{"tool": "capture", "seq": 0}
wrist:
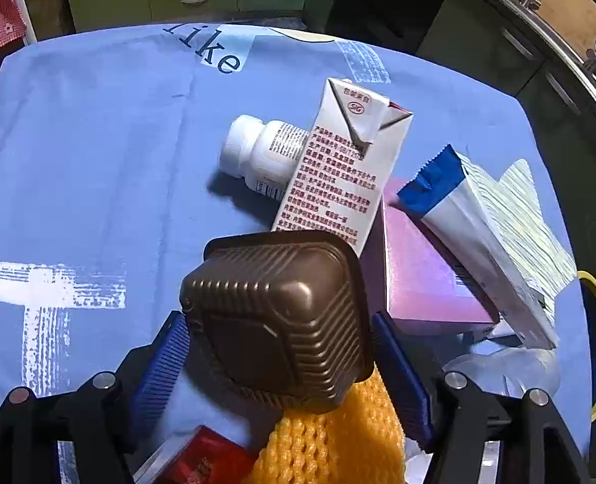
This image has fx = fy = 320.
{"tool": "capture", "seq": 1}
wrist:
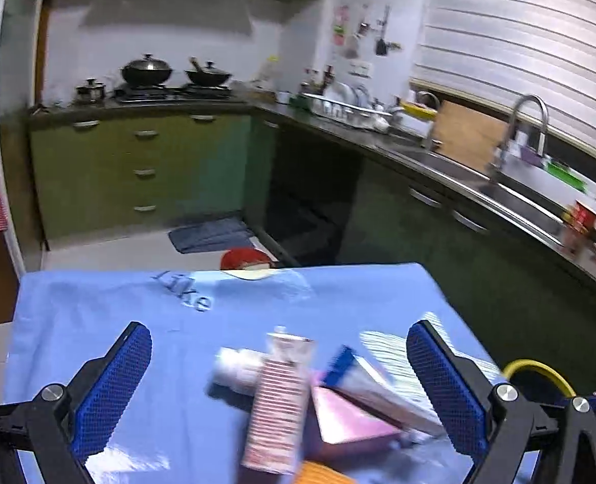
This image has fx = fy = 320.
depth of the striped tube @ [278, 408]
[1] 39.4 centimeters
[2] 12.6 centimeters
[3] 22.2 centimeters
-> 3
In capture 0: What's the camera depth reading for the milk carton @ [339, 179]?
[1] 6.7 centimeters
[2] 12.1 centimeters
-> 2
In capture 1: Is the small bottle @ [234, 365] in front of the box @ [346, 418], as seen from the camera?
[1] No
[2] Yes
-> 1
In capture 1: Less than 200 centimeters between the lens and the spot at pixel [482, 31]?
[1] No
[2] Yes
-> 2
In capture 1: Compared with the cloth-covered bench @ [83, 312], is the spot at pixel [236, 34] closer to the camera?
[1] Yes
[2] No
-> 2
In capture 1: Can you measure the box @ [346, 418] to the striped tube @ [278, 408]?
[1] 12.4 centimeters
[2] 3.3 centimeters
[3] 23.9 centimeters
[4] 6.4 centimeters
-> 4
